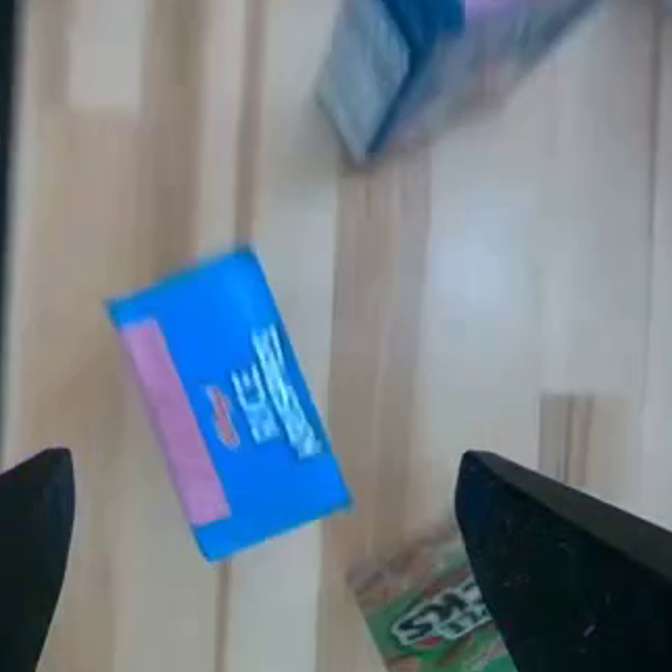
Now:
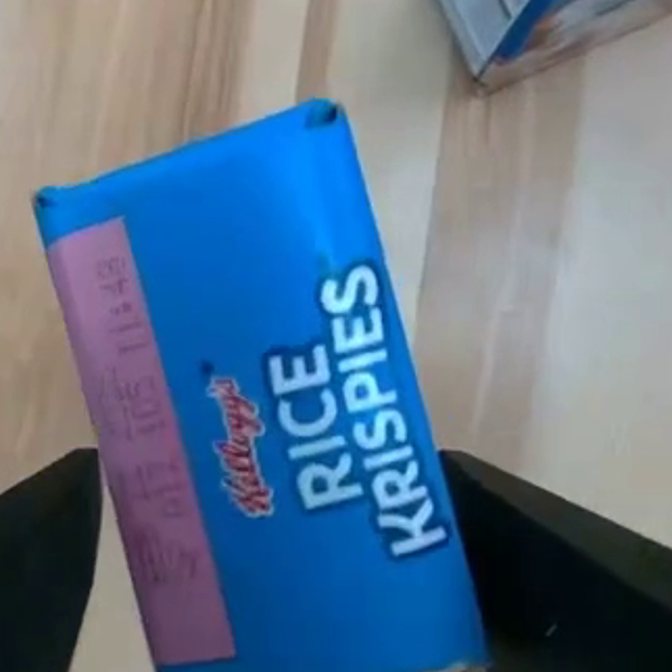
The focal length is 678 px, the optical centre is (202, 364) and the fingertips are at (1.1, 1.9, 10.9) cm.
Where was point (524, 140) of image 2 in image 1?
[394, 205]
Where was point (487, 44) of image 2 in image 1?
[361, 145]
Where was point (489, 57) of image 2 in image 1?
[363, 153]
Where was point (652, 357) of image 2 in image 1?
[493, 344]
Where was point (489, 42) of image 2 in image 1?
[362, 143]
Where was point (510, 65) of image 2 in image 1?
[377, 158]
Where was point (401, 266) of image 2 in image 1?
[317, 297]
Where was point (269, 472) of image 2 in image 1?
[237, 427]
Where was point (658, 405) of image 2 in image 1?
[500, 376]
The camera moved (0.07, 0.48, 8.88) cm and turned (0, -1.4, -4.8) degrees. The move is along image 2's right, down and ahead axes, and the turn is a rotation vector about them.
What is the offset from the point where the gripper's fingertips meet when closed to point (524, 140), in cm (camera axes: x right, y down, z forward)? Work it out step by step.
In image 1: (394, 205)
Lens distortion: small
Without the rotation = (394, 205) rotated by (0, 1.4, 4.8) degrees = (425, 221)
Shift in x = 425 - 524 = -99 px
Pixels from centre = 425 - 202 = 223 px
Depth = (focal length · move right - pixels from centre · move ahead) / shift = (678 · 0.07 - 223 · 8.88) / (-99) = (47.46 - 1980.24) / (-99) = -1932.78 / (-99) = 19.5 cm
Right of the camera ≈ 9.4 cm
Down from the camera ≈ -6.5 cm
Offset = (right, down, depth) - fingertips = (9.4, -6.5, 19.5) - (1.1, 1.9, 10.9) = (8.3, -8.4, 8.6) cm
Between the fingers? no
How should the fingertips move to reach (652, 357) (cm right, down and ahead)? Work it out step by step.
In image 1: (493, 344)
Lens distortion: small
Without the rotation = (493, 344) rotated by (0, 1.4, 4.8) degrees = (513, 369)
Shift in x = 513 - 652 = -139 px
Pixels from centre = 513 - 202 = 311 px
Depth = (focal length · move right - pixels from centre · move ahead) / shift = (678 · 0.07 - 311 · 8.88) / (-139) = (47.46 - 2761.68) / (-139) = -2714.22 / (-139) = 19.5 cm
Right of the camera ≈ 13.1 cm
Down from the camera ≈ -0.2 cm
Offset = (right, down, depth) - fingertips = (13.1, -0.2, 19.5) - (1.1, 1.9, 10.9) = (12.0, -2.1, 8.6) cm
Between the fingers? no
